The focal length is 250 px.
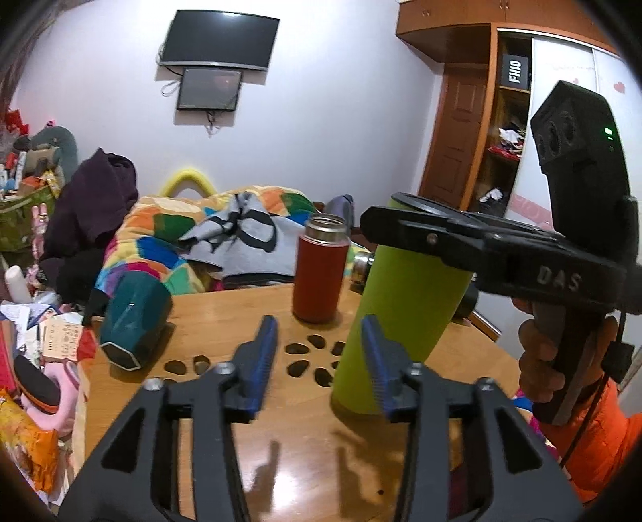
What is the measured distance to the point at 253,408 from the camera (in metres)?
0.067

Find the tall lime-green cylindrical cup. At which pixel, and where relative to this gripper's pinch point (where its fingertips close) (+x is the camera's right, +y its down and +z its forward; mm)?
(401, 320), offset (44, -1, -3)

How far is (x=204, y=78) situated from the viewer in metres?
1.113

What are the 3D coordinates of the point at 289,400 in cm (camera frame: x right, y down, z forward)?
(-2.9, 12.8, 19.7)

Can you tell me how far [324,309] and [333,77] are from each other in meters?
1.926

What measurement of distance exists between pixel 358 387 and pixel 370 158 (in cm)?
220.2

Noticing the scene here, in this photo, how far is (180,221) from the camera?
0.705m

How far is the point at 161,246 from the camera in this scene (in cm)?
59.5

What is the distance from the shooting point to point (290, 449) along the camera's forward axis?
0.151 meters

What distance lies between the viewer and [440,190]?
217.9 centimetres

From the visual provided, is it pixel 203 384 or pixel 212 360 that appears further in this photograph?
pixel 212 360

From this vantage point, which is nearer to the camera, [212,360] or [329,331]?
[212,360]

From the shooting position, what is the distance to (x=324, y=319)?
309 millimetres

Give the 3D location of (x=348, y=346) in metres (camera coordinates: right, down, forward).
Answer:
(0.019, 0.061, 0.164)

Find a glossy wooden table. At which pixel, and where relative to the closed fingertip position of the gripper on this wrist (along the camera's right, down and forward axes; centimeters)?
(304, 453), offset (-1.3, 11.8, 1.8)

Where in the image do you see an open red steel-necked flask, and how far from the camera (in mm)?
(321, 274), 276 mm

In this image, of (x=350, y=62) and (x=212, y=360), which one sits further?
(x=350, y=62)

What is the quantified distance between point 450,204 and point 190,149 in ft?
7.375

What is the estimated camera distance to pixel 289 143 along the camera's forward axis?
1.688 m

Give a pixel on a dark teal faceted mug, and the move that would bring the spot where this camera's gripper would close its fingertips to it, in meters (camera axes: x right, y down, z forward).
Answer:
(136, 317), offset (-0.172, 0.020, 0.047)

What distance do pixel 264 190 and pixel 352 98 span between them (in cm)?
132.9
